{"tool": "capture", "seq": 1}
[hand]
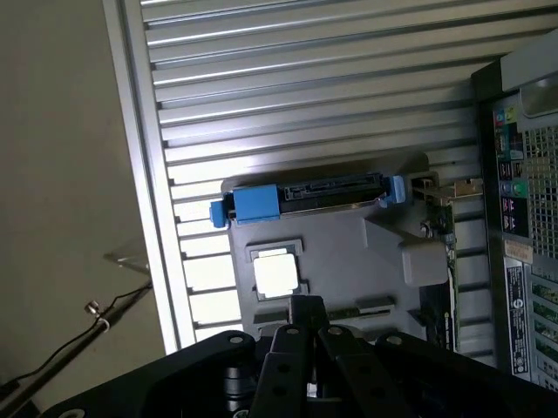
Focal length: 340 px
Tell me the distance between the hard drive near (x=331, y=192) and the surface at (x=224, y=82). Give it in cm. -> approximately 20.8 cm
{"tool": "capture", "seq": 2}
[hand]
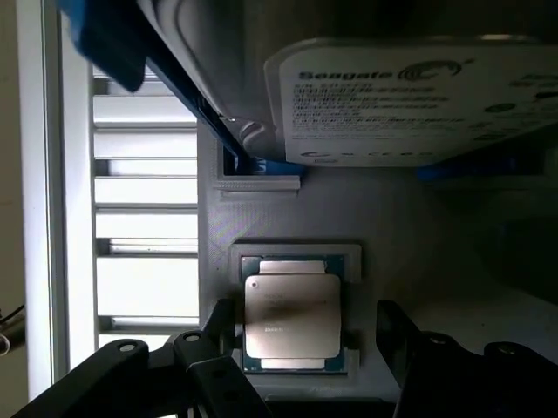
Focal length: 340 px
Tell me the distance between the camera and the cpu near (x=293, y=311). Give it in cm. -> approximately 15.0 cm
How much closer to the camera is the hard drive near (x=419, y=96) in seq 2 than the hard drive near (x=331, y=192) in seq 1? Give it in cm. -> 15.1 cm
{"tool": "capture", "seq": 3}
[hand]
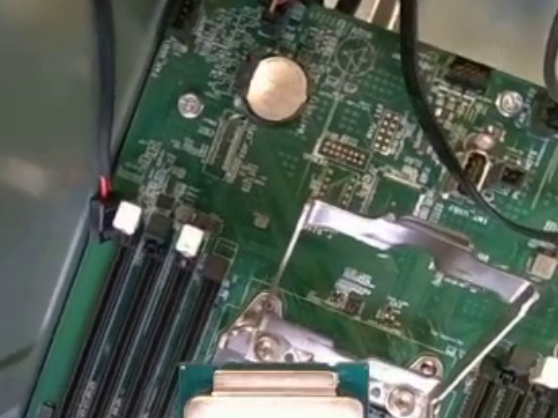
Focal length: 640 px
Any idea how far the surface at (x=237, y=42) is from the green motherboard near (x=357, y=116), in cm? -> approximately 4.5 cm
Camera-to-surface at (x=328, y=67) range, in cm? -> approximately 21.2 cm
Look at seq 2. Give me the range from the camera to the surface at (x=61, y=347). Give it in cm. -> approximately 17.7 cm
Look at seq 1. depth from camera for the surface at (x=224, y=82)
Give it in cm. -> approximately 35.2 cm
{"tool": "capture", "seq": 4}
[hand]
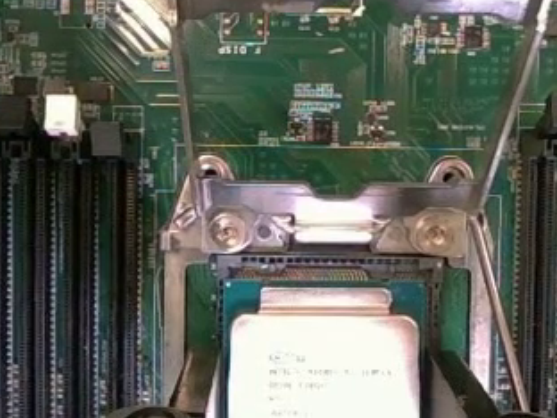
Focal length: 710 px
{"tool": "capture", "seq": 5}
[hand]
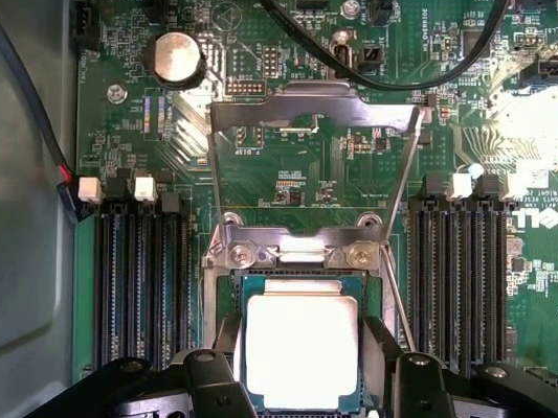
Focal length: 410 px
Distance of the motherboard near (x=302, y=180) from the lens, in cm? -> approximately 16.6 cm
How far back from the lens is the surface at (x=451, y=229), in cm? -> approximately 16.3 cm
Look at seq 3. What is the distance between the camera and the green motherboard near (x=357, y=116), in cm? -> approximately 21.1 cm
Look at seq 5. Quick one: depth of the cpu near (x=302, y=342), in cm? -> approximately 13.7 cm
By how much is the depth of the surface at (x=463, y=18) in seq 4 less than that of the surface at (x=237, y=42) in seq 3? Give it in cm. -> 5.2 cm
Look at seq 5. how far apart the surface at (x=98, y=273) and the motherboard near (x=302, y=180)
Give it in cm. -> approximately 8.9 cm
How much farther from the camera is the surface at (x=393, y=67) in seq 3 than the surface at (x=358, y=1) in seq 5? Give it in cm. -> 4.2 cm
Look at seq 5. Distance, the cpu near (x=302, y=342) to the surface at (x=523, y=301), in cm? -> approximately 9.6 cm
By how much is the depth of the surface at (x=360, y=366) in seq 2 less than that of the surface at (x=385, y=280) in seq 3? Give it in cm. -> 4.5 cm
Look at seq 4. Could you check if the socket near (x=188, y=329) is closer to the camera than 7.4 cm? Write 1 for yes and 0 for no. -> 0
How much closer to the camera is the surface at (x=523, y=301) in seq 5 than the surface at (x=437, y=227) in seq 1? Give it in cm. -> 13.9 cm
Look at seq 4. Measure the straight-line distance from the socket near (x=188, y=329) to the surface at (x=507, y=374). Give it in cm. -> approximately 7.5 cm
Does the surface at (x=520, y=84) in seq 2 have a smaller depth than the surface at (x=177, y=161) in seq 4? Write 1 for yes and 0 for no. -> 1
